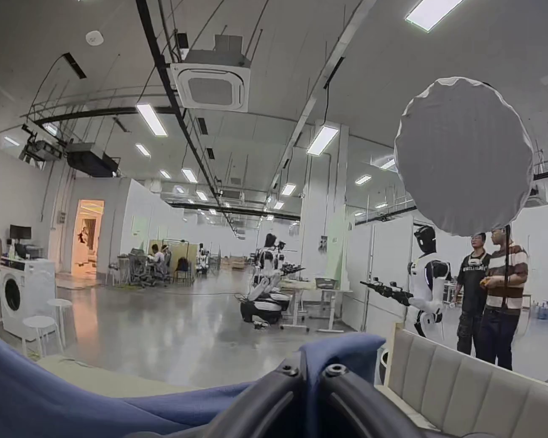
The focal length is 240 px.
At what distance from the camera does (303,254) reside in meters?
6.38

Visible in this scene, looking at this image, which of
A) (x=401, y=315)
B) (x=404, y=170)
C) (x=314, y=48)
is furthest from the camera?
(x=314, y=48)

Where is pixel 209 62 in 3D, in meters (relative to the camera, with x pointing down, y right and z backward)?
(-2.004, -0.883, -2.633)

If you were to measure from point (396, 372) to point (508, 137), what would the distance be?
1.28m

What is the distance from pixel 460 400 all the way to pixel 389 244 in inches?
104.18

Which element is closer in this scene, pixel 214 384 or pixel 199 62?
pixel 214 384

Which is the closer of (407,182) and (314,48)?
(407,182)

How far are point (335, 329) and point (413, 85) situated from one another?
18.031 ft

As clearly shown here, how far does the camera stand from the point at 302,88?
5.54m

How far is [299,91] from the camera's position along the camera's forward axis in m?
5.71

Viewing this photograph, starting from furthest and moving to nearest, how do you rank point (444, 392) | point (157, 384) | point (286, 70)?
1. point (286, 70)
2. point (157, 384)
3. point (444, 392)

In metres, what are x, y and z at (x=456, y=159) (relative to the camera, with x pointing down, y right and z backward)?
(-0.337, 0.889, -0.950)

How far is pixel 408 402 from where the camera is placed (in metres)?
0.78

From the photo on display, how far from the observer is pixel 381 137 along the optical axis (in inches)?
275.21

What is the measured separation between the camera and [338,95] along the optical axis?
556.8 centimetres

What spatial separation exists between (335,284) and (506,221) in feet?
10.53

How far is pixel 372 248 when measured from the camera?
3.42 meters

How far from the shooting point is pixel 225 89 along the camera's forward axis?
3072mm

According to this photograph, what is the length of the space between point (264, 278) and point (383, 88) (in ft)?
16.46

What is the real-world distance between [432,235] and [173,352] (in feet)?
10.02

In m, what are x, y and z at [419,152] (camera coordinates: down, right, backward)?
(-0.407, 0.798, -1.160)

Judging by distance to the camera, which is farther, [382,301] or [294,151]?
[294,151]

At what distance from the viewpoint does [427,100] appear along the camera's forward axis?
0.99 m
